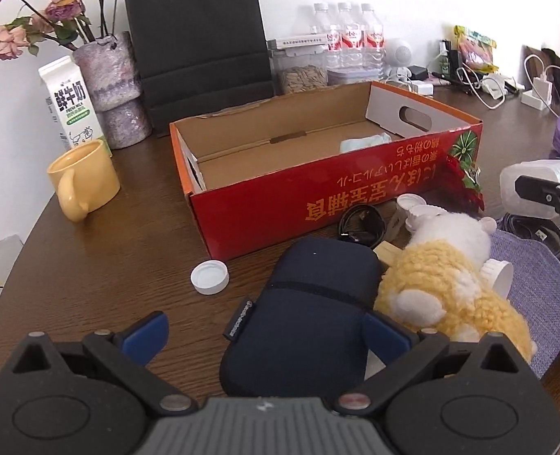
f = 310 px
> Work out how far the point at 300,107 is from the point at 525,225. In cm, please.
34.2 centimeters
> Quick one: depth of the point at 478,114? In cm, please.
51.2 centimeters
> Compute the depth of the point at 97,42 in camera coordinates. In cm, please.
40.8 centimeters
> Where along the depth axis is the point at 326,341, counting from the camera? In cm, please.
14.1 centimeters
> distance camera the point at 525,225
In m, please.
0.236 meters
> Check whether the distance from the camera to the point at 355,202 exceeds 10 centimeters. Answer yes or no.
yes
